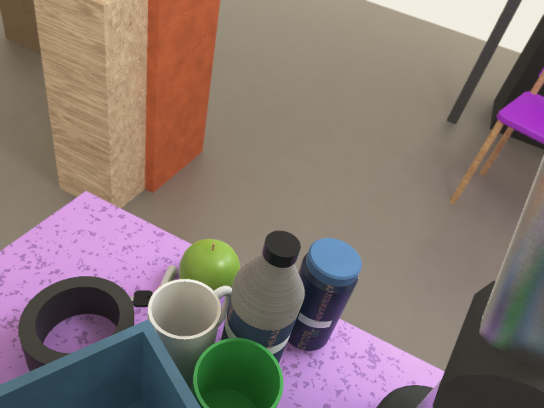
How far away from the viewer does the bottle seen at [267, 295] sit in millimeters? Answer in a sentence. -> The camera depth at the bottle seen at [267, 295] is 379 mm.
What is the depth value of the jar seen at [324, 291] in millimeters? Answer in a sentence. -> The estimated depth of the jar seen at [324, 291] from the camera is 443 mm.
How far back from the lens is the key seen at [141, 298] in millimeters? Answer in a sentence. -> Looking through the camera, the key seen at [141, 298] is about 522 mm away.
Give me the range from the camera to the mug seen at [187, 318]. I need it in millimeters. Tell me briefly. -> The depth of the mug seen at [187, 318] is 473 mm.
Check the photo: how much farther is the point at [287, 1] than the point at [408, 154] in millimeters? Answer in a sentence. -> From the camera, the point at [287, 1] is more distant than the point at [408, 154] by 1543 mm.
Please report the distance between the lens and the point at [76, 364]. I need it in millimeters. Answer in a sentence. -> In camera coordinates, the point at [76, 364] has a depth of 336 mm.
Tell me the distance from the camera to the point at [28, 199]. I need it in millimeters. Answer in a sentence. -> As far as I can tell, the point at [28, 199] is 1569 mm from the camera.
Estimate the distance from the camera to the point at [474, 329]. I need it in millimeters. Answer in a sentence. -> From the lens, the point at [474, 329] is about 333 mm away.
